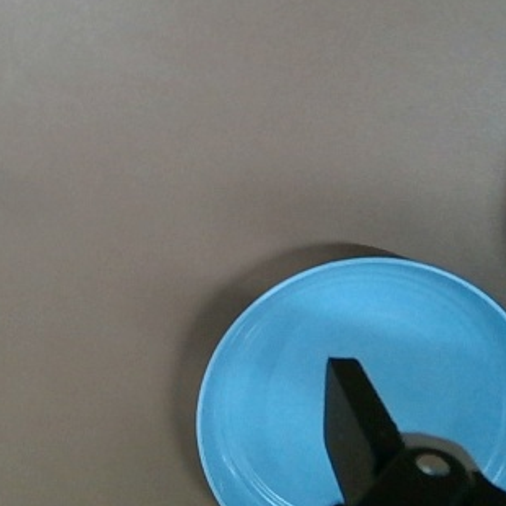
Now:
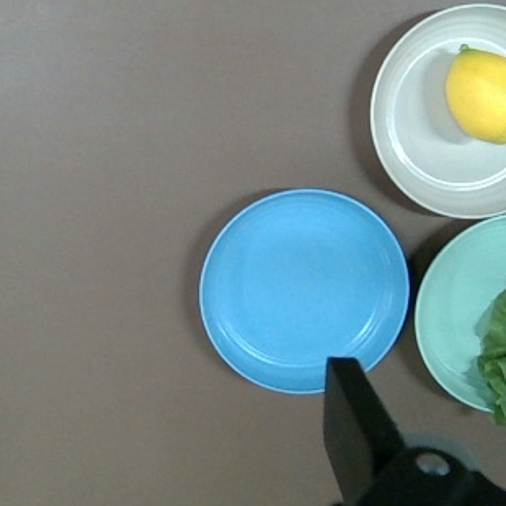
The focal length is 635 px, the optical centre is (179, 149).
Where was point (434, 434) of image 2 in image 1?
out of view
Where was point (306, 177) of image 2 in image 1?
[419, 240]
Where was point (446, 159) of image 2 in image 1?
out of view
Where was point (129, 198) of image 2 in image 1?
[133, 197]
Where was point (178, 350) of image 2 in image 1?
[145, 447]
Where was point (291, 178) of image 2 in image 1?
[395, 236]
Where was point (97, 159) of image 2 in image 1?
[98, 122]
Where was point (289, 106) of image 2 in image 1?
[426, 122]
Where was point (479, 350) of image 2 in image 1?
out of view
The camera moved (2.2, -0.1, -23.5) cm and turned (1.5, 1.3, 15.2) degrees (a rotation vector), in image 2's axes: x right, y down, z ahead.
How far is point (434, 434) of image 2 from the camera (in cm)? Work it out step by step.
Match in image 1: out of view, so can't triangulate
Depth by eye ≈ 63.3 cm
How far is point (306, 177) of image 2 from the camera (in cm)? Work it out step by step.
Match in image 1: (419, 240)
Lens distortion: small
Corrected for the turn = (419, 240) rotated by (-1.5, -1.3, -15.2) degrees = (421, 192)
Parallax in x = 421 - 306 = 115 px
Pixels from centre = 421 - 179 = 242 px
Depth = (focal length · move right - pixels from centre · move ahead) / parallax = (635 · 2.2 - 242 · (-23.5)) / 115 = (1397 - (-5687)) / 115 = 7084 / 115 = 61.6 cm
